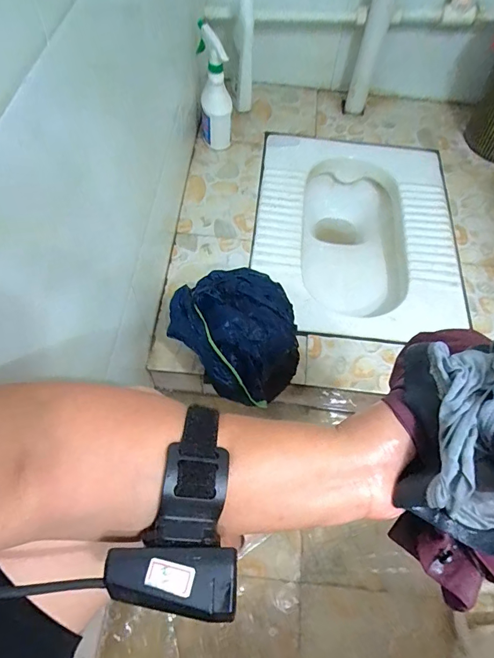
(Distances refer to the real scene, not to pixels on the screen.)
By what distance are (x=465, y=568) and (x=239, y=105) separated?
0.983m

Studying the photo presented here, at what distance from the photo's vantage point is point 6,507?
0.668ft

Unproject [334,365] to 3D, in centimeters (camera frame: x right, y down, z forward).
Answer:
(15.0, 6.2, 69.6)

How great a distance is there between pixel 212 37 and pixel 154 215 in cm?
37.2

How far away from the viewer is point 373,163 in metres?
0.954

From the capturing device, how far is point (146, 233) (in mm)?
618

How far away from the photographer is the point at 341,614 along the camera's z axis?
2.001 feet

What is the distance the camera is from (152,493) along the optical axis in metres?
0.224

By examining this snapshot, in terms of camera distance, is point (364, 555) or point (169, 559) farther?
point (364, 555)

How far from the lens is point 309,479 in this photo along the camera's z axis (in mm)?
242

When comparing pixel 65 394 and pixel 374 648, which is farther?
pixel 374 648

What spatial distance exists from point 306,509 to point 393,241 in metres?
0.799

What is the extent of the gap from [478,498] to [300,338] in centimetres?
46.3

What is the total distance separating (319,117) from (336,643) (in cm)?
107.6

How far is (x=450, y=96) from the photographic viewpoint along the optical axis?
1.069m

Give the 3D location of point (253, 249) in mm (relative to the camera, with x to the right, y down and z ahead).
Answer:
(13, -158, 807)

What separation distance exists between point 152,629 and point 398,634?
359 mm

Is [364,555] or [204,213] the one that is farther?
[204,213]

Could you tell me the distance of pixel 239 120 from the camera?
0.970 m

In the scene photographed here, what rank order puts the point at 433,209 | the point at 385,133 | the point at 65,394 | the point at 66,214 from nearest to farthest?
the point at 65,394
the point at 66,214
the point at 433,209
the point at 385,133

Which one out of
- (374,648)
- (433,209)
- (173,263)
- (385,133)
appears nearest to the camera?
(374,648)

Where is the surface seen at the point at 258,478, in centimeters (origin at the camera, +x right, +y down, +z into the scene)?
(0.7, 8.6, 23.4)

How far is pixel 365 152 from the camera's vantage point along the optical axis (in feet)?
3.195
